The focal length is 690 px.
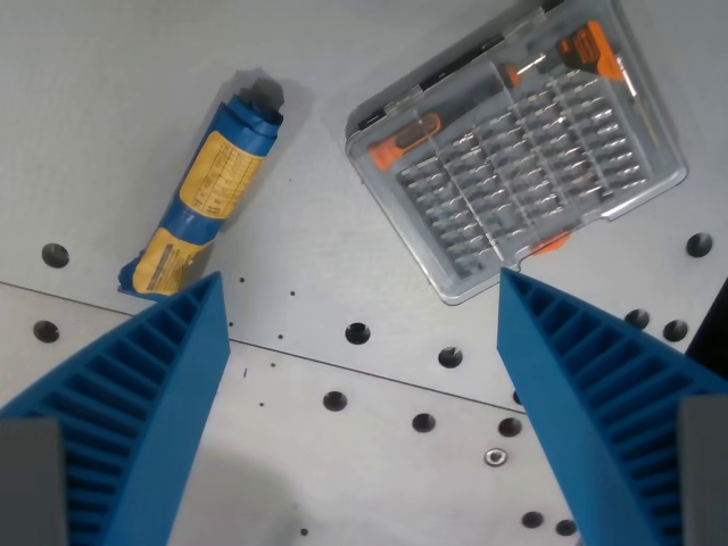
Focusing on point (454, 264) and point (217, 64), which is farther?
point (454, 264)

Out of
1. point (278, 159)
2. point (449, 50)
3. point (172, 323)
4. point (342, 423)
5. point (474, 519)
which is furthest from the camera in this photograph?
point (474, 519)

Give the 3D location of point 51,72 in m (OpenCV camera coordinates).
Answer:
(-0.188, -0.124, 0.414)

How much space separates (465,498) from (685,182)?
0.299 metres

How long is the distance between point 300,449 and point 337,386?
68mm

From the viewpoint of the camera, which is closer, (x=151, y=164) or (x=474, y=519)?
(x=151, y=164)

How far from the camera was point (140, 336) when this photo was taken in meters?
0.126

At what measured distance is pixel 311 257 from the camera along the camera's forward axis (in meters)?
0.470

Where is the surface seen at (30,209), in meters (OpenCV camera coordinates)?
(-0.221, -0.046, 0.454)

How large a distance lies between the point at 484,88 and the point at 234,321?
0.767 feet

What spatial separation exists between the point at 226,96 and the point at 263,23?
0.159ft

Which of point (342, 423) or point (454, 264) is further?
point (342, 423)

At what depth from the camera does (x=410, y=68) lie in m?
0.413

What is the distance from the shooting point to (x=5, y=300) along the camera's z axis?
48.3 centimetres

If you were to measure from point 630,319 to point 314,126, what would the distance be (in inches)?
10.27

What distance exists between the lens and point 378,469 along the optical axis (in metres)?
0.556

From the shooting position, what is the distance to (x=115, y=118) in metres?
0.427

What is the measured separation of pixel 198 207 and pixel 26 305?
164 mm

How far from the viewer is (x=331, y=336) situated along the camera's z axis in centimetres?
50.0

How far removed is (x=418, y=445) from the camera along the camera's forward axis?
0.545 meters

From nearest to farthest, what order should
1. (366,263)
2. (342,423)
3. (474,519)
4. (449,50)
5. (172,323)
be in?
1. (172,323)
2. (449,50)
3. (366,263)
4. (342,423)
5. (474,519)

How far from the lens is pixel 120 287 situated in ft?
1.470

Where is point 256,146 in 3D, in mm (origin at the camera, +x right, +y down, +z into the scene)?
(-64, -78, 400)
